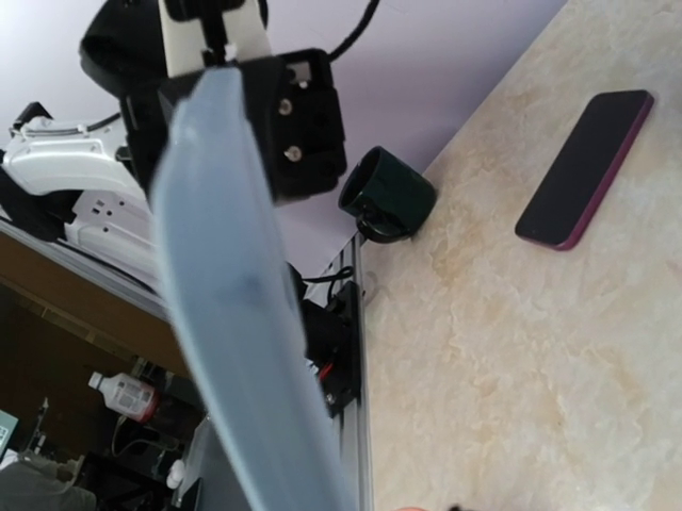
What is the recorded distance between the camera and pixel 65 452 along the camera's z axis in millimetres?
3284

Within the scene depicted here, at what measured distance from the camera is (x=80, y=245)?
1.779 feet

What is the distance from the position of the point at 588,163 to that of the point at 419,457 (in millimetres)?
266

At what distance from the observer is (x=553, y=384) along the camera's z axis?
0.332 meters

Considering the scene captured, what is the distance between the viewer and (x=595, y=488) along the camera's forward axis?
26.4cm

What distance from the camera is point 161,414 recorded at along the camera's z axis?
102.2 cm

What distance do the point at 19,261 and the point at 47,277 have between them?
0.340ft

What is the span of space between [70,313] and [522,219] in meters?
1.590

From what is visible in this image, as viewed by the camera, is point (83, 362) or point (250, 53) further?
point (83, 362)

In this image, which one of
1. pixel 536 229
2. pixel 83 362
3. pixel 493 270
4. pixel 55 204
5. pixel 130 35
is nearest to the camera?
pixel 130 35

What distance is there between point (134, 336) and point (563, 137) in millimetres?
1574

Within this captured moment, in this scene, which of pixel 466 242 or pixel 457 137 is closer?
pixel 466 242

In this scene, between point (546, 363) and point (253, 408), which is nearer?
point (253, 408)

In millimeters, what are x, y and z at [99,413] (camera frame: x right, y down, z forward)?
(-1711, 1147, 3672)

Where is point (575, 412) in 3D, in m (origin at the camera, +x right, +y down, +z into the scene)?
(0.145, 0.095, 0.305)

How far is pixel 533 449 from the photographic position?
318mm

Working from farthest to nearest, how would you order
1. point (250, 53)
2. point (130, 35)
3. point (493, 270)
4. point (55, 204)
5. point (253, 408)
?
point (55, 204), point (493, 270), point (130, 35), point (250, 53), point (253, 408)

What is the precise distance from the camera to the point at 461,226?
0.547m

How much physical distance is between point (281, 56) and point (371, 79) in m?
0.466

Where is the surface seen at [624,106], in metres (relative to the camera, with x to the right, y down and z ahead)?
(0.227, -0.117, 0.389)

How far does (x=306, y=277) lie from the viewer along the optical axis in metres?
0.893

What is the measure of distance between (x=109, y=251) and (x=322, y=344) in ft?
0.838

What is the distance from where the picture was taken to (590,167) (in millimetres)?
394
